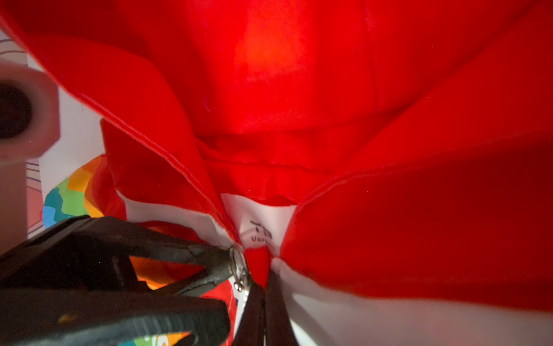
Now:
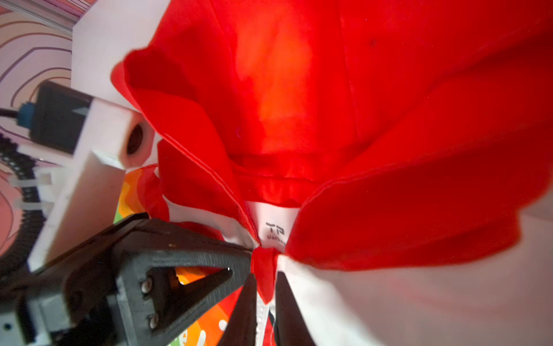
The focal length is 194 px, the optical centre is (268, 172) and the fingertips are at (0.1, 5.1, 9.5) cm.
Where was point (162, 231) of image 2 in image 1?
[111, 235]
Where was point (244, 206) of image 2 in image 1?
[218, 201]
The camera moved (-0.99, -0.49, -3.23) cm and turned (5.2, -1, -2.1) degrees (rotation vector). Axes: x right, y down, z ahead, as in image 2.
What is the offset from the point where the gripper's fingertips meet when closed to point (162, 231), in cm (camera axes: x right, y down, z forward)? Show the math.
In image 1: (111, 235)
Lens distortion: small
With the camera's turn undone = (111, 235) rotated by (-5.2, 1, 2.1) degrees = (109, 248)
Shift in x = 109 - 162 = -53 px
Pixels from centre = 109 - 268 = -159 px
Depth = (focal length * move right - pixels from centre * move ahead) / shift = (194 * (-0.99) - (-159) * (-3.23)) / (-53) = (-192.06 - 513.57) / (-53) = -705.63 / (-53) = 13.3 cm
Right of the camera ≈ -7.3 cm
Down from the camera ≈ 3.7 cm
From the fingertips = (right, down, depth) - fingertips = (-7.3, 3.7, 13.3) - (0.1, 5.1, 9.5) = (-7.4, -1.4, 3.8) cm
Between the fingers? no
